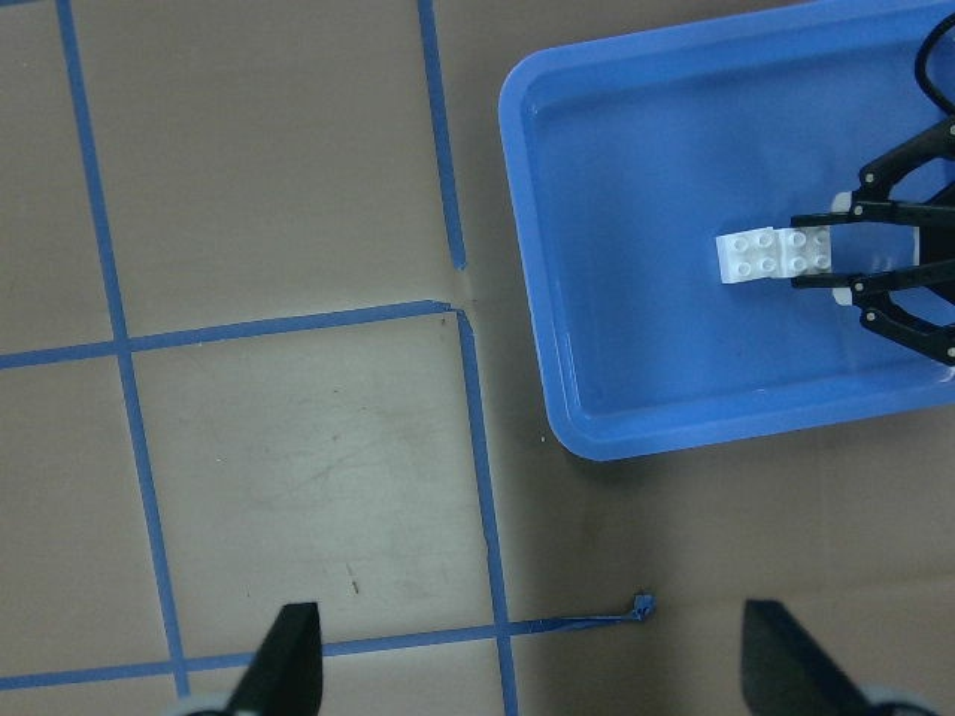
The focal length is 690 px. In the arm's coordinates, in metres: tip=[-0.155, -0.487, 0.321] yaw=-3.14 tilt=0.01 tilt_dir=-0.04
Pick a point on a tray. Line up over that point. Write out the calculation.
Tray: pixel (654, 142)
Spot straight below the gripper: (506, 393)
Offset right in the image ≈ 0.099 m
Offset up in the image ≈ 0.170 m
Image right, in the arm's axes = (cos(yaw), sin(yaw)) = (cos(-3.14), sin(-3.14)) = (-1.000, -0.002)
Image up, in the arm's axes = (-sin(yaw), cos(yaw)) = (0.002, -1.000)
Move = offset right · image right + offset up · image up = 0.099 · (-1.000, -0.002) + 0.170 · (0.002, -1.000) = (-0.099, -0.170) m
New position = tip + move = (-0.155, -0.487) + (-0.099, -0.170) = (-0.254, -0.657) m
Length of the move = √((-0.099)² + (-0.170)²) = 0.197 m
Lined up before moving (within 0.02 m)? 0.197 ≥ 0.02, so no
